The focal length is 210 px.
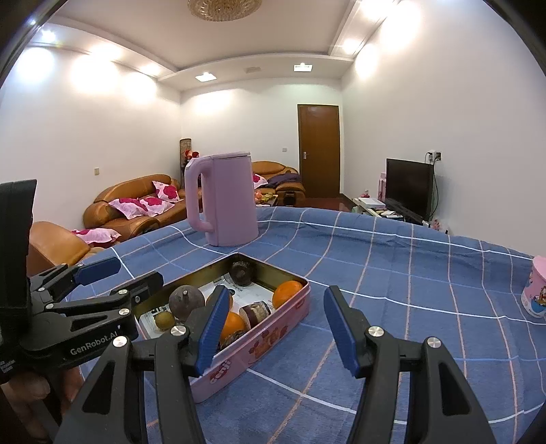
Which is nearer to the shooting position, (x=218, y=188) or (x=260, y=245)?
(x=218, y=188)

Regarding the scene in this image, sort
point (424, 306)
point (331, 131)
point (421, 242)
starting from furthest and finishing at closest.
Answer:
1. point (331, 131)
2. point (421, 242)
3. point (424, 306)

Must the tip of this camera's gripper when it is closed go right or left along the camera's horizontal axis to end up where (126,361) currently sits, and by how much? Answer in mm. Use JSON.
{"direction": "left", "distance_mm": 55}

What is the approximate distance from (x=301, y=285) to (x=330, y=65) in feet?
13.888

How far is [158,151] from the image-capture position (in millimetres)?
3274

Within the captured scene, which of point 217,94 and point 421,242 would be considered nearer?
point 421,242

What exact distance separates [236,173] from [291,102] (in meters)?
4.258

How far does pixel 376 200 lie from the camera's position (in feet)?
6.960

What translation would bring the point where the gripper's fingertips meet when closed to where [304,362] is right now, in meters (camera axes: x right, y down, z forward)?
(0.030, 0.100, 0.064)

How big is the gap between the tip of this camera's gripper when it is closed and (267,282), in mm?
198

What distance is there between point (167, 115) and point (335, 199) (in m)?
4.002

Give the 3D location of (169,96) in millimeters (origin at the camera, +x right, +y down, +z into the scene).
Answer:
(-2248, -2940, 3322)

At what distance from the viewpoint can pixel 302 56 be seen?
2.557 meters

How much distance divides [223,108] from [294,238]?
4476 mm

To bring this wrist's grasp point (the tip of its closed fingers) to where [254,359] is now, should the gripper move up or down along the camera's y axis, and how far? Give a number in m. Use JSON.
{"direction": "down", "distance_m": 0.095}

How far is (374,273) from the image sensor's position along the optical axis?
344mm

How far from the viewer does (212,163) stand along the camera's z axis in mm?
418

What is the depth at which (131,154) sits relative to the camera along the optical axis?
2.583 metres

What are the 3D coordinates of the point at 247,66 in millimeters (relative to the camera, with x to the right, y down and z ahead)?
(-524, -3166, 2972)

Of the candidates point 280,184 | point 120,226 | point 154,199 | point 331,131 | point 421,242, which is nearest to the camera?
point 421,242

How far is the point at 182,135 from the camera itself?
4.045 m

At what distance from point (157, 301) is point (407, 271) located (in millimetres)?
426

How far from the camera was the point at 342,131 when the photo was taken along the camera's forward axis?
391.8 centimetres

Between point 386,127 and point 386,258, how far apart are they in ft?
8.009

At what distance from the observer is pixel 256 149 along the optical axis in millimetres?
4122

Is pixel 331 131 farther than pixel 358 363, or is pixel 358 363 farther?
pixel 331 131

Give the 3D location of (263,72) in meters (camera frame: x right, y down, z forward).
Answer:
(-0.241, -3.304, 3.333)
